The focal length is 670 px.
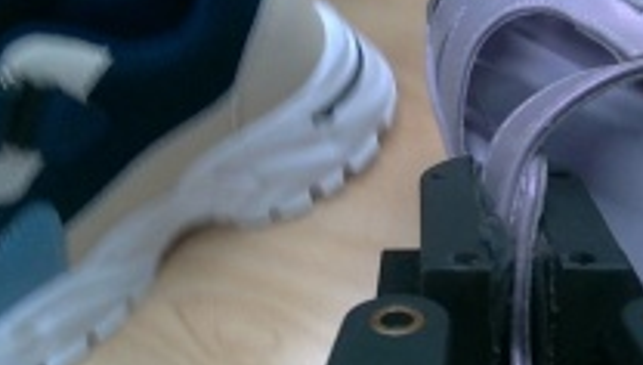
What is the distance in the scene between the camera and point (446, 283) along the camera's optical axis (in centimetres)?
7.6

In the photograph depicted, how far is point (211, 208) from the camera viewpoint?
0.809 ft

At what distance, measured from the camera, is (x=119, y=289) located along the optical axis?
245 millimetres

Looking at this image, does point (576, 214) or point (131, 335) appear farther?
point (131, 335)

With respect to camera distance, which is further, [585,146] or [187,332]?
[187,332]

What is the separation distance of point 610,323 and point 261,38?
166 mm

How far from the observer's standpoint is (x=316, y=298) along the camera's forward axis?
227mm

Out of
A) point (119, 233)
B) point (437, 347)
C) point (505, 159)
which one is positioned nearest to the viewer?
point (437, 347)

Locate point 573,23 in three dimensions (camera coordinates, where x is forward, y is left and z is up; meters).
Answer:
(0.114, -0.045, 0.028)

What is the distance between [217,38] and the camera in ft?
0.683

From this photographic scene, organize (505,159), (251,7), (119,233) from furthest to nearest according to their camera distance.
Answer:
(119,233) > (251,7) > (505,159)

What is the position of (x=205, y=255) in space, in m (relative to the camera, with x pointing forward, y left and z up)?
(0.255, 0.041, -0.026)

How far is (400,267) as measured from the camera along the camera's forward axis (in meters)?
0.089

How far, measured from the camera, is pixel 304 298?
0.750ft

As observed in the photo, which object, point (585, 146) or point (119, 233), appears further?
point (119, 233)

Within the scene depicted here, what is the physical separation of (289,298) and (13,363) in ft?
0.293

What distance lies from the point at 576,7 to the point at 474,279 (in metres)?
0.062

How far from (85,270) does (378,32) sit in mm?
160

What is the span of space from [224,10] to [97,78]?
0.133 ft

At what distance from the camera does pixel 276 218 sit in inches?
10.01

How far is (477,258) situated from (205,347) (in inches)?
6.65

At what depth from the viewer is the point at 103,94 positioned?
0.664 feet

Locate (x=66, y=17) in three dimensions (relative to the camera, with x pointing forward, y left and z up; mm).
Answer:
(244, 85, 56)
